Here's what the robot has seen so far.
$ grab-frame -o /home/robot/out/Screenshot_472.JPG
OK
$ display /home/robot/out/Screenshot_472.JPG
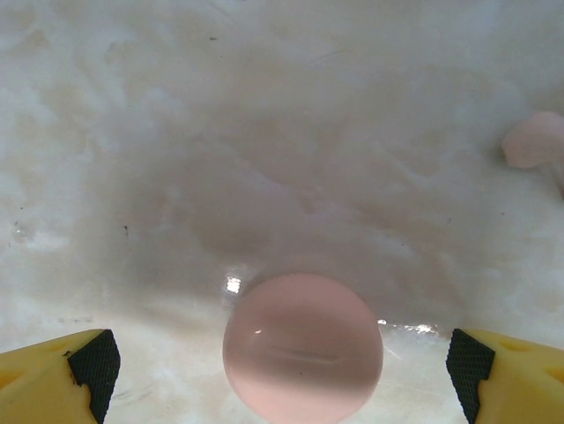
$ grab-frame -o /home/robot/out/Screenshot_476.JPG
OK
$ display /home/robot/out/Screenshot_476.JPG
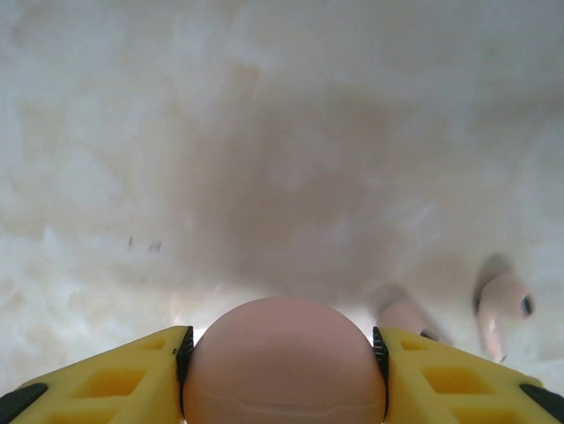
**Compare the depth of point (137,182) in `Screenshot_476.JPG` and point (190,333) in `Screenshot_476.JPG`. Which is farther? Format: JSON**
{"answer": "point (137,182) in `Screenshot_476.JPG`"}

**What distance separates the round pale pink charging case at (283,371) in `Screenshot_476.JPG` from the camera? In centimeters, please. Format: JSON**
{"answer_cm": 7.6}

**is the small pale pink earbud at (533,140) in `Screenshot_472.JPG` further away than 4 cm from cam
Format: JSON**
{"answer": true}

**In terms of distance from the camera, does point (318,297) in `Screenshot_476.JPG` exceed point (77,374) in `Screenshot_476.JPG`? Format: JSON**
{"answer": true}

